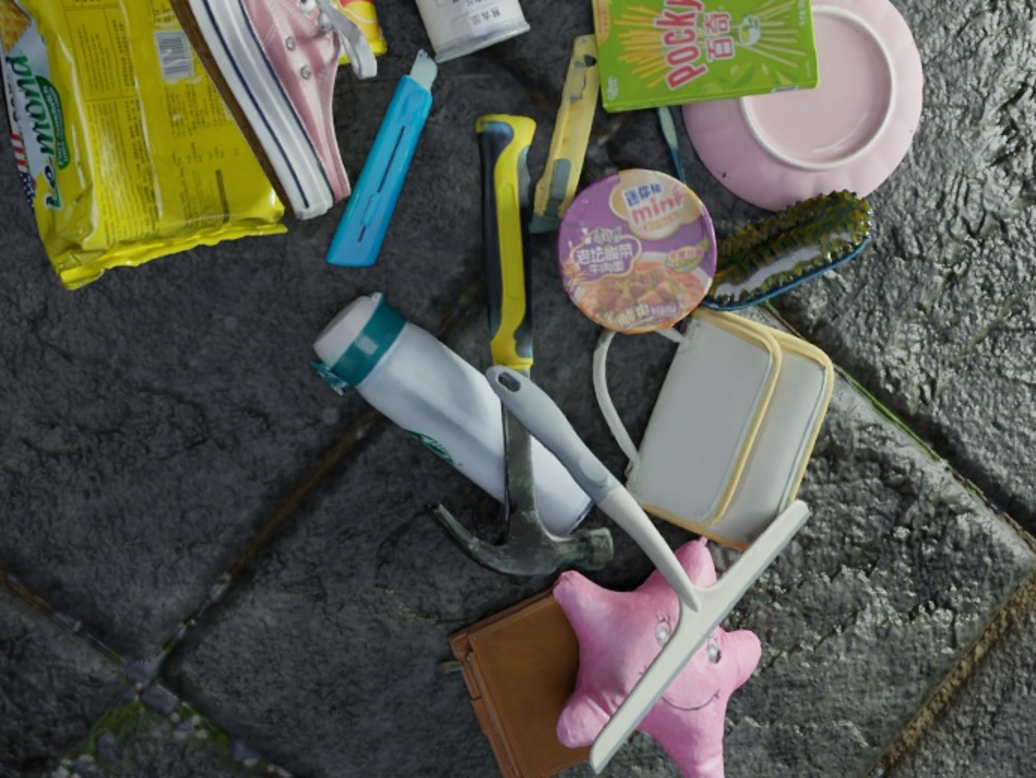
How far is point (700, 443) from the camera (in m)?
0.99
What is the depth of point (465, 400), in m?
0.95
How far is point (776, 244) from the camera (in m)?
0.99
